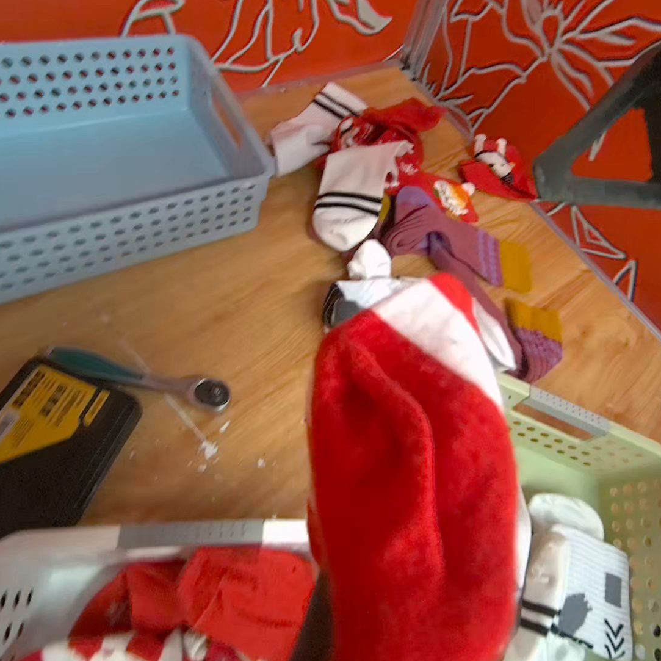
viewer distance to the white basket located at column 35, row 579 (inches) = 10.0
approx. length of the white sock located at column 360, row 167 (inches) = 4.6
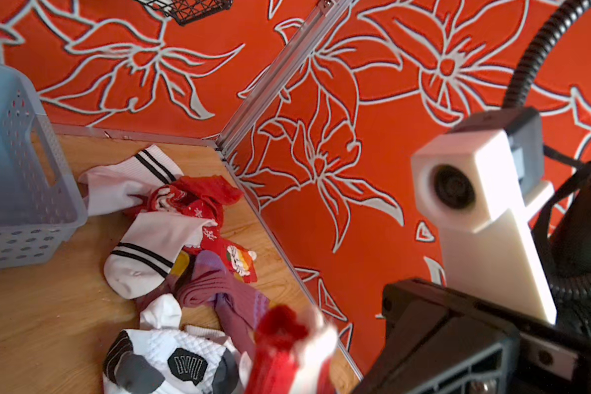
viewer distance to the white sock located at column 138, row 263 (inches) = 16.3
